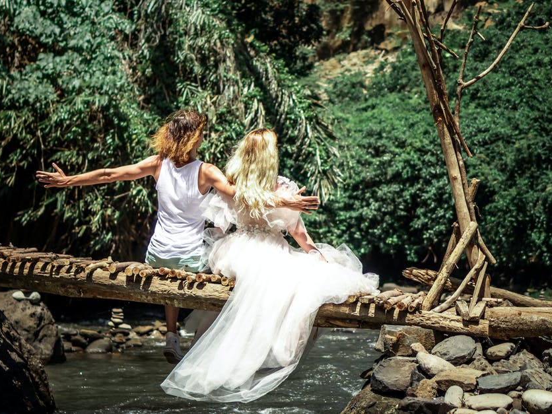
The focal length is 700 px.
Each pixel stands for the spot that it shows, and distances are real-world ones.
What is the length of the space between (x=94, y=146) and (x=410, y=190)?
22.2 ft

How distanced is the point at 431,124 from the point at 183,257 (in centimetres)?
1050

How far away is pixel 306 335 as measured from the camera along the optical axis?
5.19 meters

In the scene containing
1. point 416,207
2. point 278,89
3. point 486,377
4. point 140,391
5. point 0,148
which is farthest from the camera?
point 416,207

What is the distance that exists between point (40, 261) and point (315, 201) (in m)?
2.40

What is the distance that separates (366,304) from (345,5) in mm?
20068

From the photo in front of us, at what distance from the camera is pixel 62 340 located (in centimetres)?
1040

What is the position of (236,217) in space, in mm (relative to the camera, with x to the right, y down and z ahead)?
(-325, 86, 5671)

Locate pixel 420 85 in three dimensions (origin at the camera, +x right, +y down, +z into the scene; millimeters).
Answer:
(3727, -3138, 17965)

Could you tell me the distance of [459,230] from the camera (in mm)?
5927

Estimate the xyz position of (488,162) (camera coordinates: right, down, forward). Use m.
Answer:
(4.32, -0.91, 14.12)

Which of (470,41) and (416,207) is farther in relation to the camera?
(416,207)

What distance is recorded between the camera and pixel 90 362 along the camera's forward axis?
9650mm

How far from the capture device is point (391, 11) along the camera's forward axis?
2279cm

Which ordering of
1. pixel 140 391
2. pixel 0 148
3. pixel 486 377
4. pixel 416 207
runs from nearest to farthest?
pixel 486 377 < pixel 140 391 < pixel 0 148 < pixel 416 207

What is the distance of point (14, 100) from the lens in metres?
10.2

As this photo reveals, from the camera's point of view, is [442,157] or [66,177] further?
[442,157]

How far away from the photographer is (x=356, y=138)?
15.4 m

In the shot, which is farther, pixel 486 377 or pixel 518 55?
pixel 518 55

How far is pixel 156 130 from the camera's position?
10.9 meters

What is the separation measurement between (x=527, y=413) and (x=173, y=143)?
3317 millimetres

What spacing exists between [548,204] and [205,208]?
912 centimetres

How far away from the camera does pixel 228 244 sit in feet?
18.5
